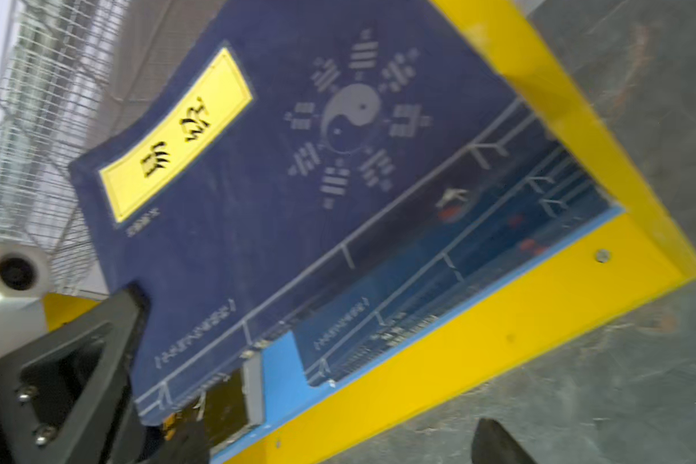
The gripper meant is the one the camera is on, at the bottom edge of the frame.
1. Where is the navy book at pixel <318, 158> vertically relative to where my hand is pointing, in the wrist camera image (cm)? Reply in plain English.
Go 4.2 centimetres up.
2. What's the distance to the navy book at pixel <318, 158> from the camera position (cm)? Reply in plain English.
Looks like 14.7 centimetres.
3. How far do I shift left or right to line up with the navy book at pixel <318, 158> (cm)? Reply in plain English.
That's 0.6 centimetres to the left.
